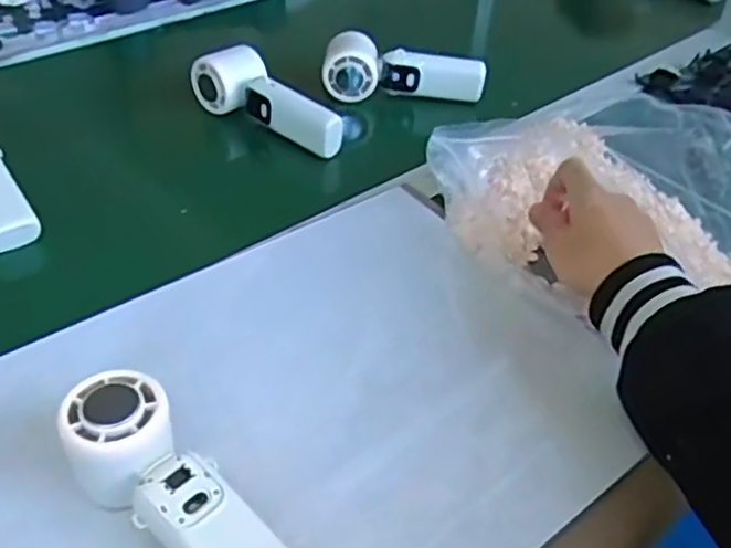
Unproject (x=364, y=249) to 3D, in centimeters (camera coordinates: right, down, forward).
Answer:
(0.0, -1.9, 58.8)

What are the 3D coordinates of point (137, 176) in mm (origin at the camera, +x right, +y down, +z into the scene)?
(-304, -130, 1012)

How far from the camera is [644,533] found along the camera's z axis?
429 millimetres

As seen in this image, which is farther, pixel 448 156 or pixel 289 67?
pixel 289 67

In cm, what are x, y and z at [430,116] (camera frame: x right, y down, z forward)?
(7.0, -16.9, 81.6)

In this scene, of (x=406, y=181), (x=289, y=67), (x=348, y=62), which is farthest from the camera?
(x=289, y=67)

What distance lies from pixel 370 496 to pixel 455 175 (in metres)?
0.273

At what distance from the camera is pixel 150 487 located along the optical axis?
38.0 centimetres

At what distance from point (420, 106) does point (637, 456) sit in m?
0.468

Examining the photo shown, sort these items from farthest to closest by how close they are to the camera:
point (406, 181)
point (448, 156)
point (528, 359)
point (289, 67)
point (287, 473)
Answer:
1. point (289, 67)
2. point (406, 181)
3. point (448, 156)
4. point (528, 359)
5. point (287, 473)

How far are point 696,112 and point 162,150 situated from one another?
663mm

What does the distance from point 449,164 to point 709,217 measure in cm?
24.5

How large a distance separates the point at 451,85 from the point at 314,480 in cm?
48.7

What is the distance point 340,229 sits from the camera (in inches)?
23.49

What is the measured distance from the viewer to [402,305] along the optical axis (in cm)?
54.8

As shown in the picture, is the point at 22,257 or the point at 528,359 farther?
the point at 22,257

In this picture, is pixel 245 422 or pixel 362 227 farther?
pixel 362 227

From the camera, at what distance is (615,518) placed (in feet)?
1.422

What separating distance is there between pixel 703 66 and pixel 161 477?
2.604ft

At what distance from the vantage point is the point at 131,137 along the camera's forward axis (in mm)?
1002

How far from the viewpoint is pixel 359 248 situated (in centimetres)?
58.7

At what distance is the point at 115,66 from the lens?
0.952 metres

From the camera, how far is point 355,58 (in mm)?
767
